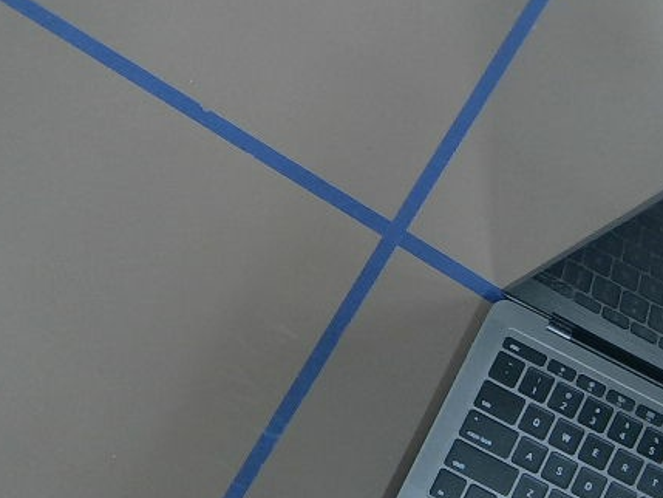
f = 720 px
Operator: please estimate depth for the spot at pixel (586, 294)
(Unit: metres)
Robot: 0.359
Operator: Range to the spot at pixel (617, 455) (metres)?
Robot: 0.414
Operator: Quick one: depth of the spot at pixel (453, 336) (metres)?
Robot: 0.425
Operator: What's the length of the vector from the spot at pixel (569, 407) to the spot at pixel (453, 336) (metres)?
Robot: 0.078
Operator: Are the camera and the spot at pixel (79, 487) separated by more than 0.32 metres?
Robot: Yes
